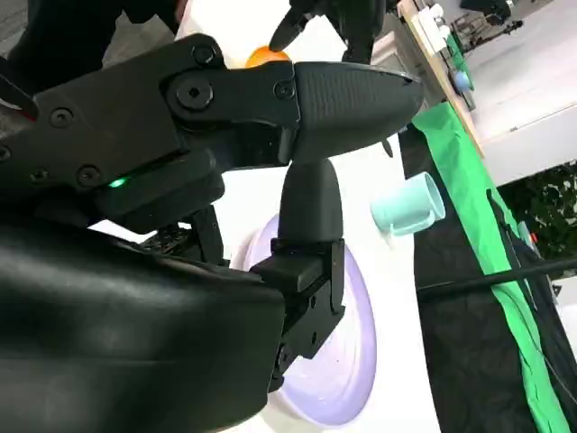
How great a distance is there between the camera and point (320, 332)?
95mm

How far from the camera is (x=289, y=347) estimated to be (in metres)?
0.084
